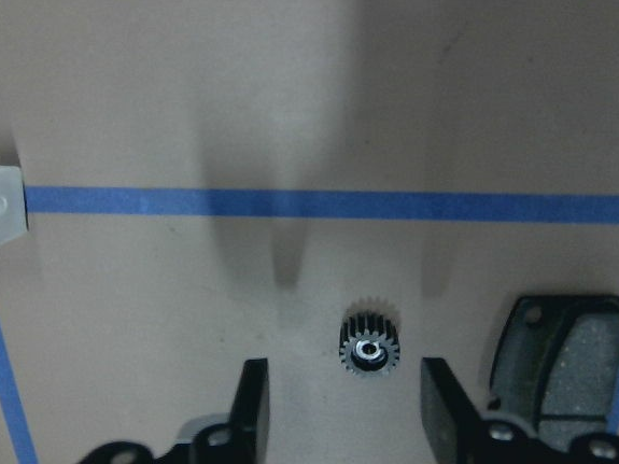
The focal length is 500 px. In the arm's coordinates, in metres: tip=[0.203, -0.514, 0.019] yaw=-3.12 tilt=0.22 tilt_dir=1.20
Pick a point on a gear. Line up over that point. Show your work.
Gear: at (368, 348)
Spot straight below the gripper: (344, 349)
Gap right in the picture ≈ 0.008 m
Gap up in the picture ≈ -0.001 m
Picture right, in the arm's axes = (cos(yaw), sin(yaw)) = (cos(-3.12), sin(-3.12)) = (-1.000, -0.022)
Picture up, in the arm's axes = (-sin(yaw), cos(yaw)) = (0.022, -1.000)
Move = gap right · picture right + gap up · picture up = 0.008 · (-1.000, -0.022) + (-0.001) · (0.022, -1.000) = (-0.008, 0.001) m
Target = tip + move = (0.203, -0.514) + (-0.008, 0.001) = (0.195, -0.513) m
Length of the move = √((-0.008)² + 0.001²) = 0.008 m
Lined up to begin with (within 0.02 m)? 0.008 < 0.02, so yes
